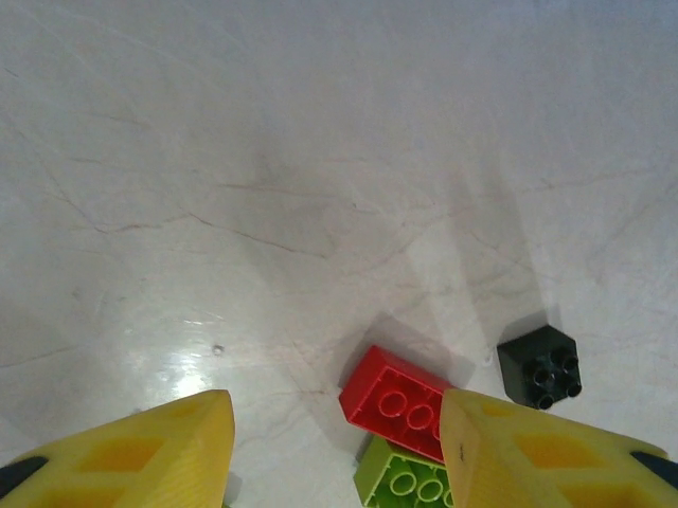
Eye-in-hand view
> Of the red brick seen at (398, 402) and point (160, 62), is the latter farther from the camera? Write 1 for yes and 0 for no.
0
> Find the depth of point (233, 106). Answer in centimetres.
16.1 cm
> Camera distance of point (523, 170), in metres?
0.194 m
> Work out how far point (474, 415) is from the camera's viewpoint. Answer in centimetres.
7.5 cm
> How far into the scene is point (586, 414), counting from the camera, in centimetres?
24.2 cm
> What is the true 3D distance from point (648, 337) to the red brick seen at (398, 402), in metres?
0.162 m
